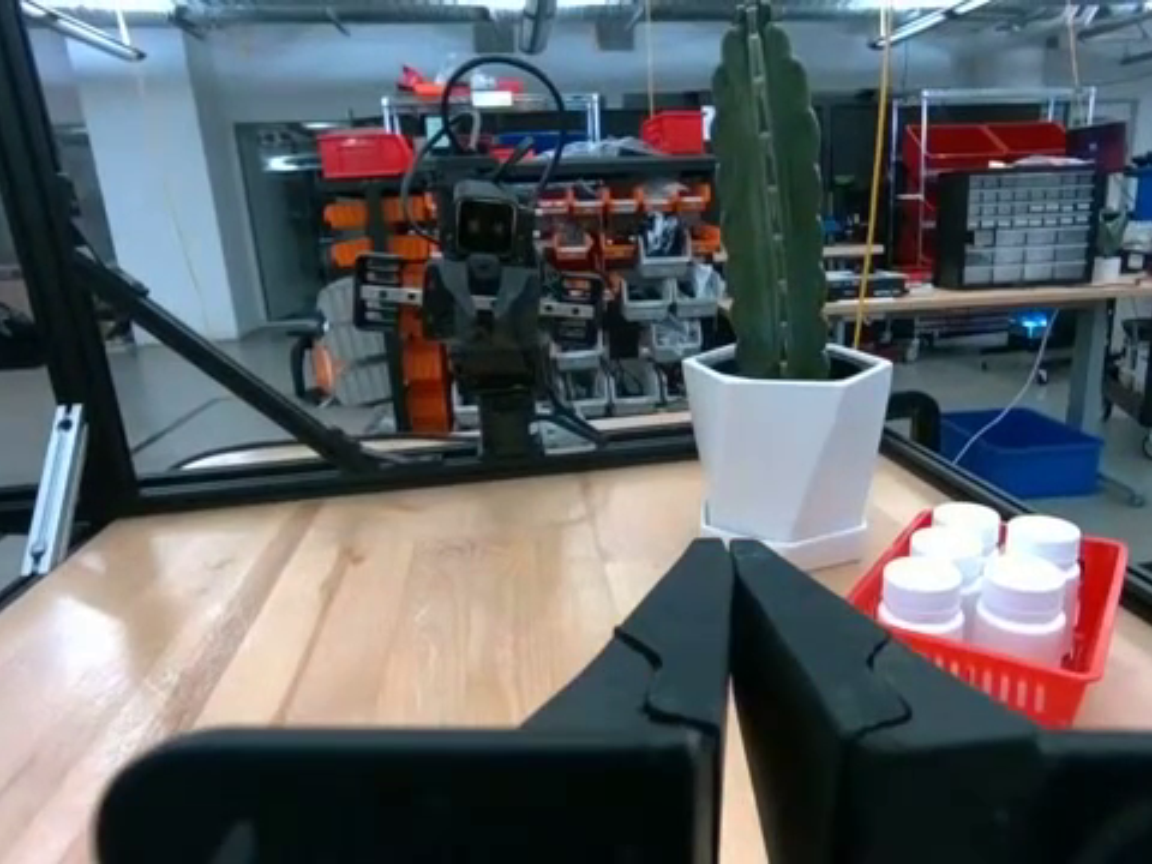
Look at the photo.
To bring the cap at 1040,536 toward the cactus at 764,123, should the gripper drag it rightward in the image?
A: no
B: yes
A
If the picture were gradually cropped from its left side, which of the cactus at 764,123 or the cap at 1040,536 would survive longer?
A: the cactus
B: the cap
B
